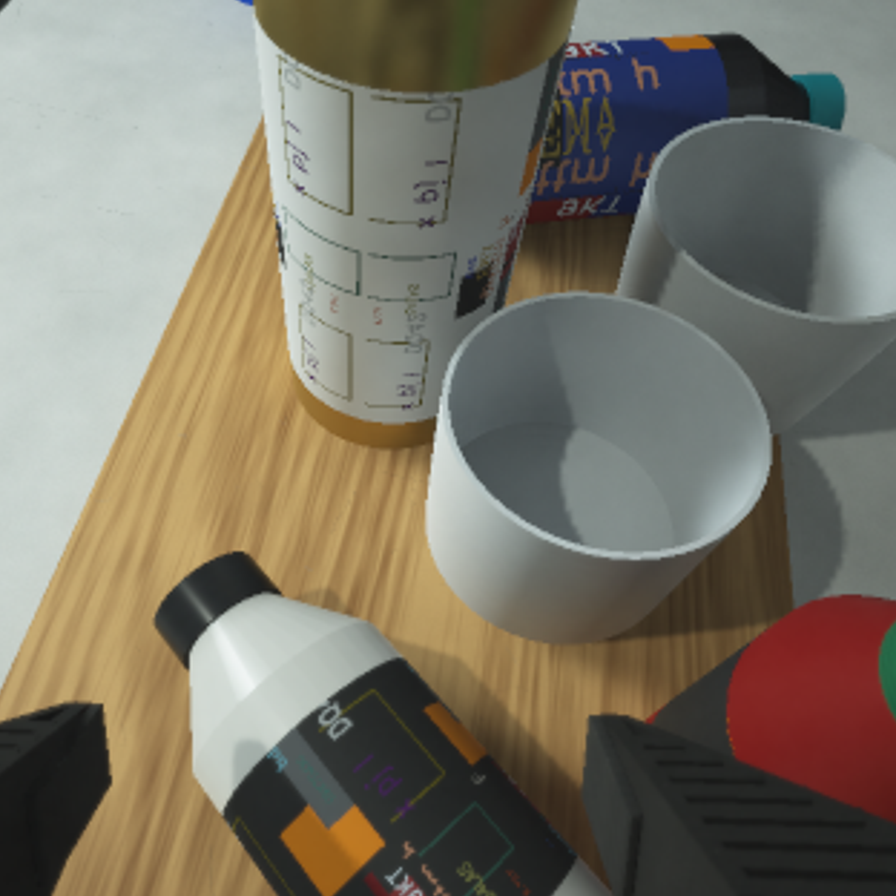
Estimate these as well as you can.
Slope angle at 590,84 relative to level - 23 deg
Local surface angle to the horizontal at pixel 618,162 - 73 deg
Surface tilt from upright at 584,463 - 90 deg
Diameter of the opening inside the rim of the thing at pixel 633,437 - 3.1 in
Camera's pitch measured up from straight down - 34 deg
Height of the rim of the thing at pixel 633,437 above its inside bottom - 2.3 in
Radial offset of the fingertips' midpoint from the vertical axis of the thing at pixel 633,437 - 4.2 in
